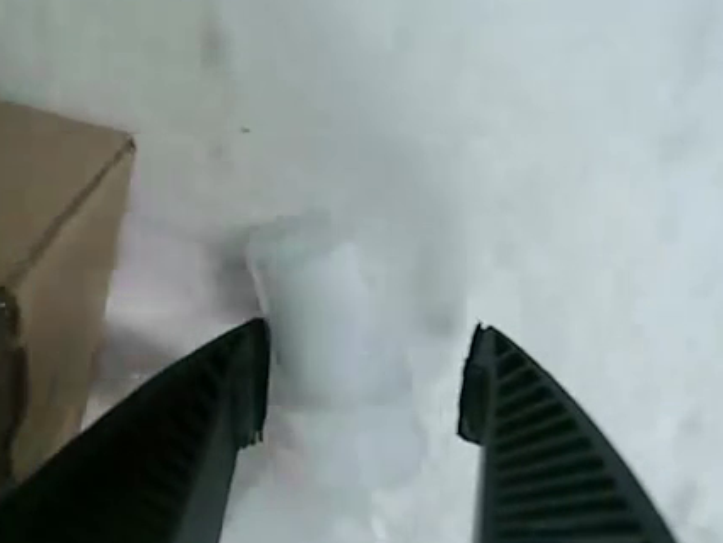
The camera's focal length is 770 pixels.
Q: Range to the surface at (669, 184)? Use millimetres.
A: About 143 mm.
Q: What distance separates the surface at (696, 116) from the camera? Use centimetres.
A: About 13.9 cm.
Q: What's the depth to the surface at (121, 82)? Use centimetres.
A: About 13.3 cm.
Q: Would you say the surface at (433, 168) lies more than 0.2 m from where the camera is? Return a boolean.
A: False
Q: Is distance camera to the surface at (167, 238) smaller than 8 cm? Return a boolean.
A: False
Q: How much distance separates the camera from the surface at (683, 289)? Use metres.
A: About 0.152 m.
